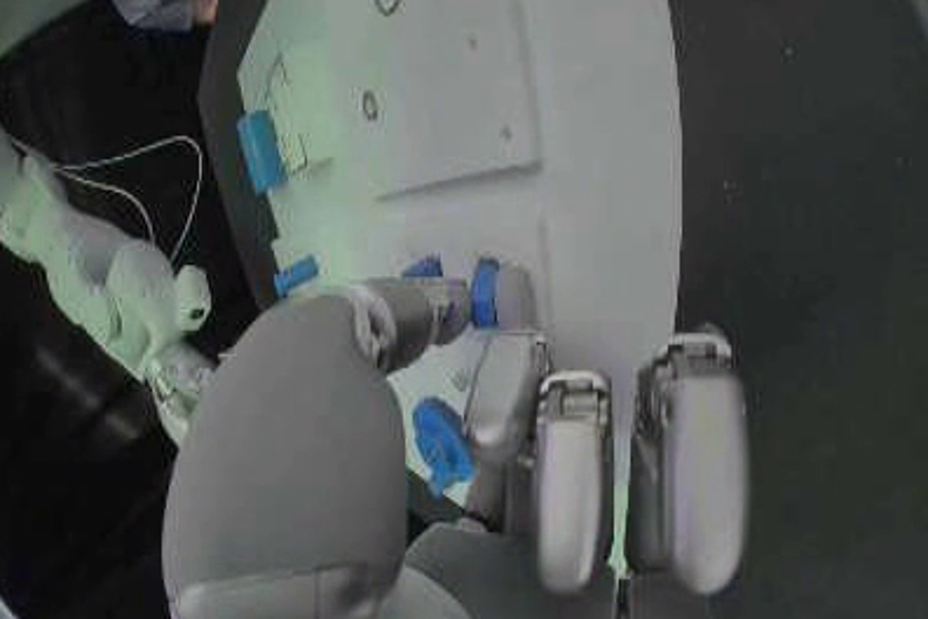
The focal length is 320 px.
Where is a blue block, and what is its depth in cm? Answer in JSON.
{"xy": [256, 132], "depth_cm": 22.3}
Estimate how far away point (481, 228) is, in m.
0.137
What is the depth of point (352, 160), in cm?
18.2
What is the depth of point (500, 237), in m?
0.131
